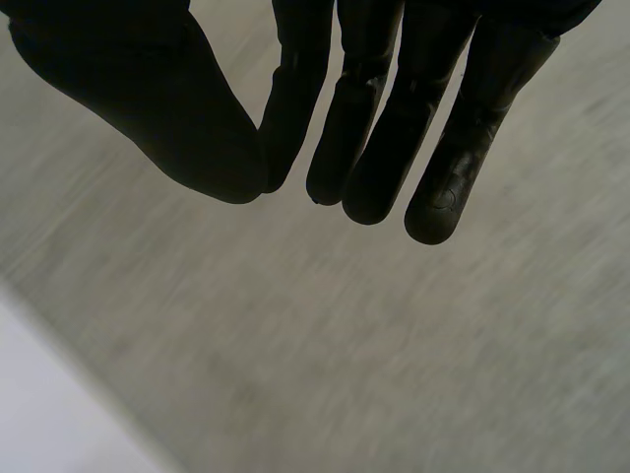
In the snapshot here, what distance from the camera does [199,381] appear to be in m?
0.559

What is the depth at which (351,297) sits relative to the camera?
0.551 metres

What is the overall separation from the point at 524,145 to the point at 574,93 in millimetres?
103

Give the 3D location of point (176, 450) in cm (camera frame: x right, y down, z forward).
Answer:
(-19.5, 31.5, 55.6)

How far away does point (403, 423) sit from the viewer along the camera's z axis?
1.780 ft

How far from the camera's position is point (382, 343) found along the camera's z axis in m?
0.550

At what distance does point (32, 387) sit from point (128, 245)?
0.208 m

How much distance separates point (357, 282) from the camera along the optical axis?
550mm

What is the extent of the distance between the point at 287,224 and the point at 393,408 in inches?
11.87

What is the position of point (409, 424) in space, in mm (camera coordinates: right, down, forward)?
(137, 268, 542)

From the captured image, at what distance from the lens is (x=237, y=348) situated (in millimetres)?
553

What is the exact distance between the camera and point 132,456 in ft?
1.629

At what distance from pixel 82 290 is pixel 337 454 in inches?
17.51

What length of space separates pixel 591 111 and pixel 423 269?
329mm

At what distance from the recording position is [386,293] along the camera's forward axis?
54.8 centimetres

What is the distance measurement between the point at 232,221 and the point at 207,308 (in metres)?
0.130

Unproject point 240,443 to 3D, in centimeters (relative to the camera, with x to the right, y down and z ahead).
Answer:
(-10.2, 30.4, 55.7)

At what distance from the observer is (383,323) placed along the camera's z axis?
55.0cm
